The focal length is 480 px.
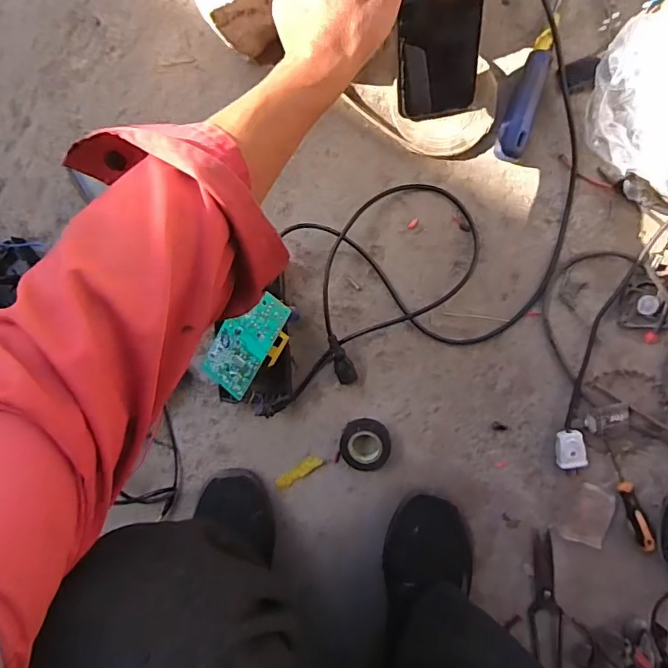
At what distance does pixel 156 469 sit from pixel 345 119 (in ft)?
1.594

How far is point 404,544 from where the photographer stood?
21.85 inches

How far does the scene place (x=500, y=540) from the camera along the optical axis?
0.592m

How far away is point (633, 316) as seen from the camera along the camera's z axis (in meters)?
0.543

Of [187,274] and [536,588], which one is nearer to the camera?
[187,274]

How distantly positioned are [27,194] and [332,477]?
521 mm

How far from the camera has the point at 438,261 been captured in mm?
552

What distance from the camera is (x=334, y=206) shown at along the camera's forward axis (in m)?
0.552

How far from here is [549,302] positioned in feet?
1.804

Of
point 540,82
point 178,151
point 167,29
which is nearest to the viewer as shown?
point 178,151

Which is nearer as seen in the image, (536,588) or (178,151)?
(178,151)

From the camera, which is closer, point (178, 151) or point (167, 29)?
point (178, 151)

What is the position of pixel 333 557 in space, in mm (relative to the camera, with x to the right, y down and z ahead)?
(-1, 281, 602)

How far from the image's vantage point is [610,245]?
1.769 ft

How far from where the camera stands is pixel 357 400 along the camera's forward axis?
0.586 meters

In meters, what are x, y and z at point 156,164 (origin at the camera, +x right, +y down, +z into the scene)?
(-0.105, -0.100, 0.282)

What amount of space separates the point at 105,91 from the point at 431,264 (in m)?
0.431

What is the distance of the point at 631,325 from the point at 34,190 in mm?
733

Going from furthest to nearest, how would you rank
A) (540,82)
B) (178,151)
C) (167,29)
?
1. (167,29)
2. (540,82)
3. (178,151)

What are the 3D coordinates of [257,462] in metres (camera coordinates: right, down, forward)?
(-0.097, 0.163, 0.610)

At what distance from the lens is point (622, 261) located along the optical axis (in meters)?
0.535

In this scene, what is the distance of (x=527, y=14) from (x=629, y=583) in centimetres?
65.6

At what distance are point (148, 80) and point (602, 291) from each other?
0.572 metres
